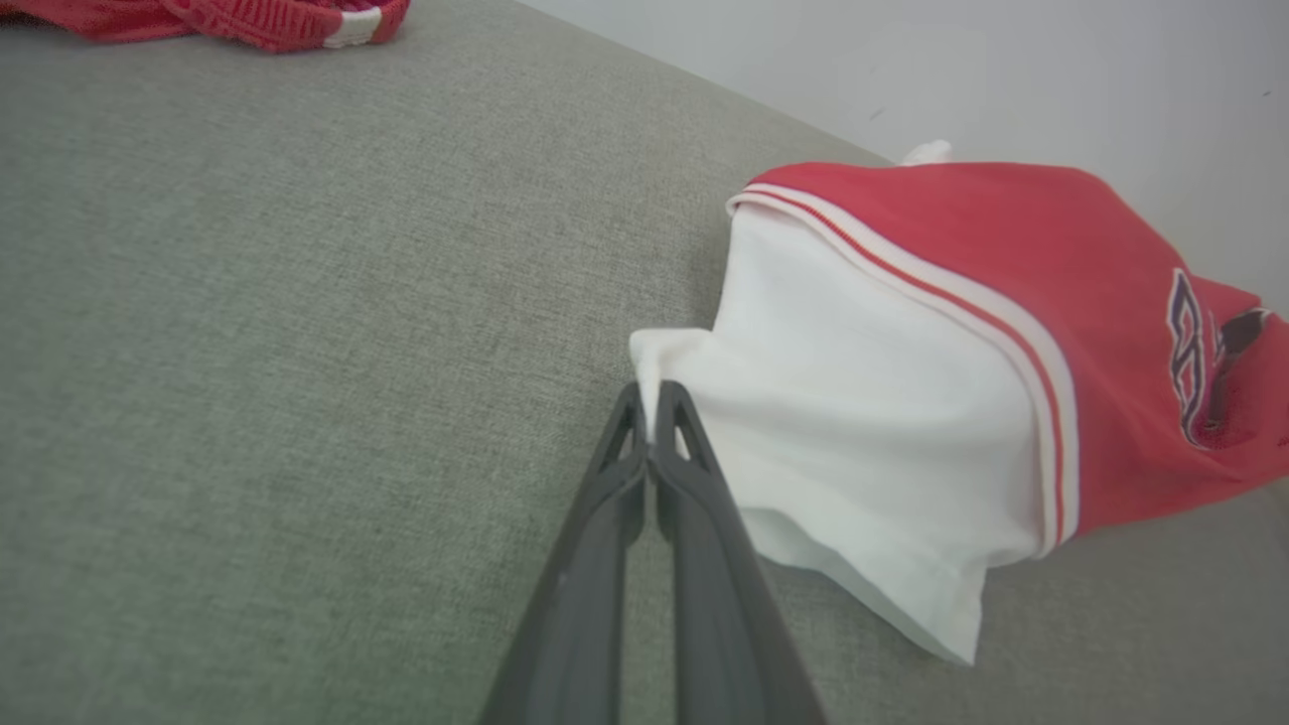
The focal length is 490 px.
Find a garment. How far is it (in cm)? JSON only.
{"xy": [982, 386], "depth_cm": 12.8}
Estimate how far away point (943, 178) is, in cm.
16.4
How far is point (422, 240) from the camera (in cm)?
14.7
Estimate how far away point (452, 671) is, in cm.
9.9
